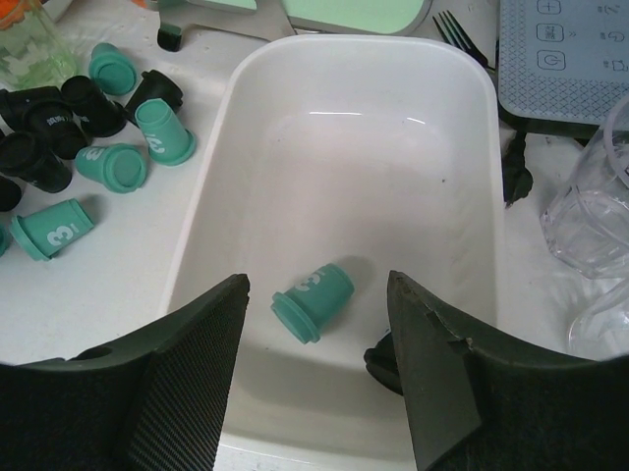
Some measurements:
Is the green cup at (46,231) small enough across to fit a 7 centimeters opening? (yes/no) yes
